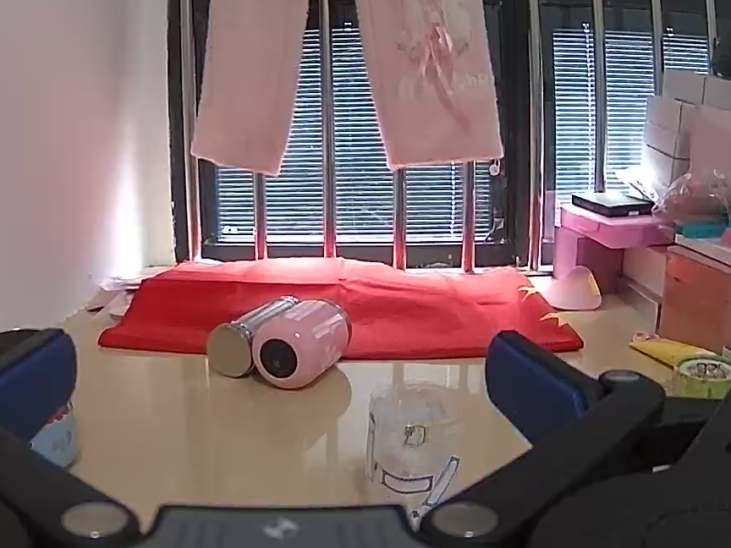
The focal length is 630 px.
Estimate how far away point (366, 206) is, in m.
1.221
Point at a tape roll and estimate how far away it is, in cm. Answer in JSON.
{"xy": [701, 375], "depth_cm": 51.2}
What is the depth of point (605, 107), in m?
1.066
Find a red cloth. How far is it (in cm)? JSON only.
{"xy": [429, 310], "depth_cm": 88.1}
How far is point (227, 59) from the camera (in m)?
1.091
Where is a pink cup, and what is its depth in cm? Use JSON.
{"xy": [302, 342], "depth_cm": 65.1}
